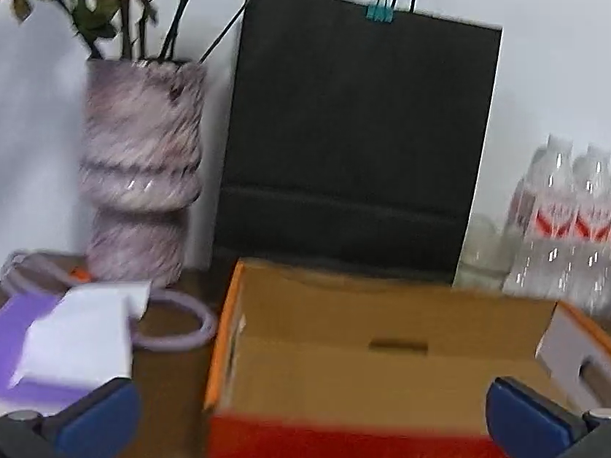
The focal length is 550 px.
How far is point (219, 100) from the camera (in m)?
0.589
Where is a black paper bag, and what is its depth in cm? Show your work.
Position in the image: (359, 121)
Edge pixels: (230, 122), (478, 160)
Size in pixels = √((478 - 230)² + (160 - 122)²) = 251 px
True size ≈ 24.4 cm
Depth = focal length × true size / size in pixels = 550 × 24.4 / 251 = 53.5 cm
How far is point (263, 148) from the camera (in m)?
0.508
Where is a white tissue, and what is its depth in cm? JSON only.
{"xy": [80, 345], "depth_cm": 29.8}
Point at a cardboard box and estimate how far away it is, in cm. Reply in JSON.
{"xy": [347, 391], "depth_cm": 43.7}
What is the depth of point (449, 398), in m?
0.445
